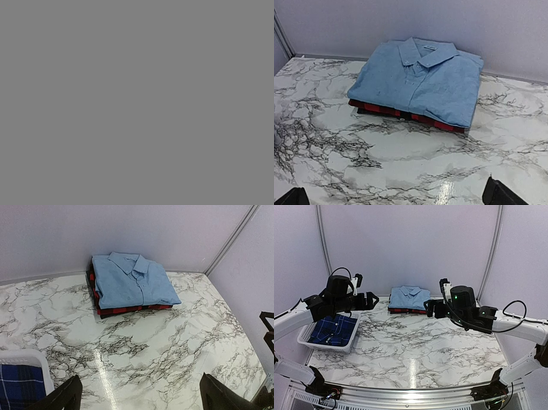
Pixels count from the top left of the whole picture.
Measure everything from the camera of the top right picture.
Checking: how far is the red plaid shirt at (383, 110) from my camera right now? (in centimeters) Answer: Approx. 44.2 centimeters
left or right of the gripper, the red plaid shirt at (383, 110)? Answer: Left
